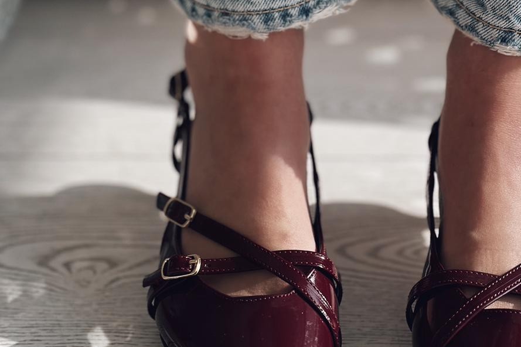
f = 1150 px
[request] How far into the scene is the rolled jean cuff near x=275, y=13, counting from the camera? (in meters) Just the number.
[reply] 0.552
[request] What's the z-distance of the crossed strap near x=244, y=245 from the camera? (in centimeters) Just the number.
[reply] 57.2
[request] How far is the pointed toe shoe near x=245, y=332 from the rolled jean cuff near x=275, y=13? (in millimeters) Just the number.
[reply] 153
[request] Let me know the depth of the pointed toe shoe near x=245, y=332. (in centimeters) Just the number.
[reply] 55.2
